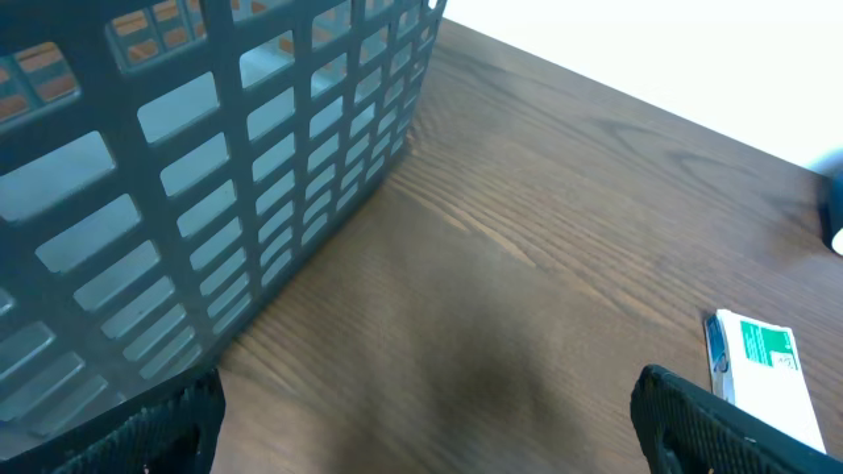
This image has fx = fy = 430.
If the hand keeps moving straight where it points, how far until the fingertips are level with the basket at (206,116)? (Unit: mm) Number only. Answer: 64
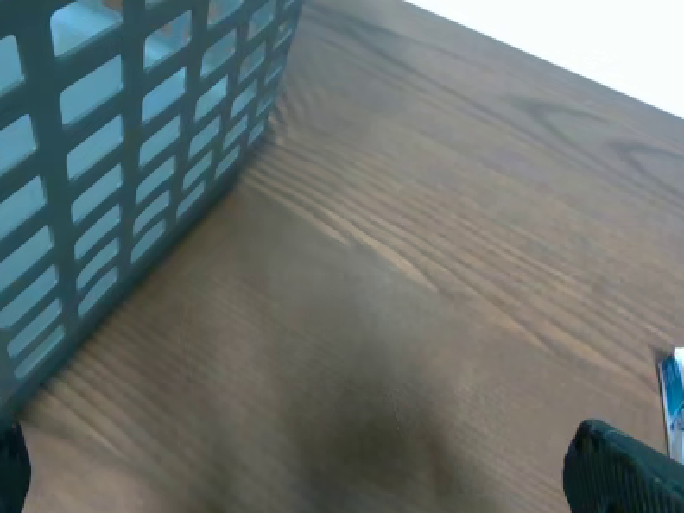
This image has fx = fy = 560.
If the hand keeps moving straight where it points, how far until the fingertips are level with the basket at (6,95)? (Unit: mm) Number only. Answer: 64
